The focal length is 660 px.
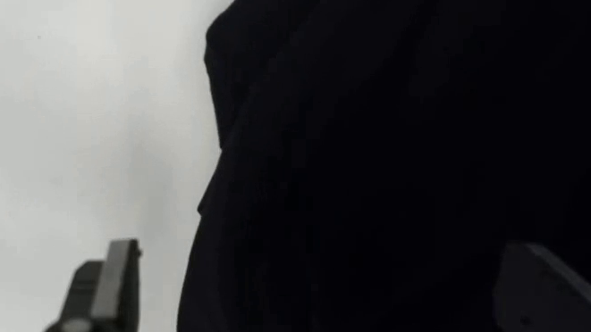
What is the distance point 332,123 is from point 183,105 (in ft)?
0.259

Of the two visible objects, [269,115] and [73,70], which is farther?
[73,70]

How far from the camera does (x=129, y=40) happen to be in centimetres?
28.4

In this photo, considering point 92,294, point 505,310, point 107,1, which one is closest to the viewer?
point 92,294

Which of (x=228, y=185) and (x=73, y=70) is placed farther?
(x=73, y=70)

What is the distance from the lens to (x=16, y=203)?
299 mm

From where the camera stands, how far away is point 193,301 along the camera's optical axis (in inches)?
11.38

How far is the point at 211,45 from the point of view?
274 millimetres

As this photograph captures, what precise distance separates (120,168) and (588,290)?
20.6 cm

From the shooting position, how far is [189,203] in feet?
0.980

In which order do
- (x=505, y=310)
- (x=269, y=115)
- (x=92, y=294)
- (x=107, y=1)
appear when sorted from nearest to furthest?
1. (x=92, y=294)
2. (x=505, y=310)
3. (x=269, y=115)
4. (x=107, y=1)

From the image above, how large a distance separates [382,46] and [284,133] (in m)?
0.046

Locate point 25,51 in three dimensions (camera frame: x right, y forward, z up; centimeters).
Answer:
(-12.2, 28.4, 5.3)

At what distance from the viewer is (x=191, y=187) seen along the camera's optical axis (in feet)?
0.975

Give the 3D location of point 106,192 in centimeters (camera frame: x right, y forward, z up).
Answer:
(-8.8, 29.8, -1.2)

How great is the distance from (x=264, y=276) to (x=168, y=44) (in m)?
0.110

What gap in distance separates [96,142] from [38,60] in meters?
0.045

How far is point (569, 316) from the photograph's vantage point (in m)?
0.142

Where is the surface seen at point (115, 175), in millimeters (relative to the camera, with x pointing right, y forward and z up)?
(-83, 296, -4)

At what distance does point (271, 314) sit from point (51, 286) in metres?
0.121

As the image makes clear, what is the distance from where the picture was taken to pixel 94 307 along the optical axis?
12.1 centimetres

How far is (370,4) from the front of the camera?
0.790 ft
